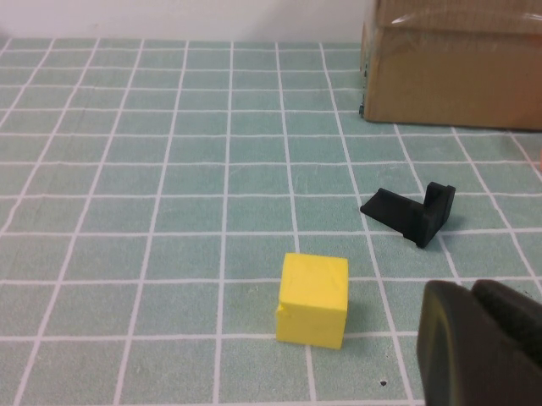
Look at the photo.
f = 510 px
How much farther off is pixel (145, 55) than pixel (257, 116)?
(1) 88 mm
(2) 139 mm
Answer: (1)
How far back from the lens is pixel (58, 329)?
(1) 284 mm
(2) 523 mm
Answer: (1)
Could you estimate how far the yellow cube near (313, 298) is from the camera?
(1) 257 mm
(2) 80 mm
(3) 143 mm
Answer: (1)
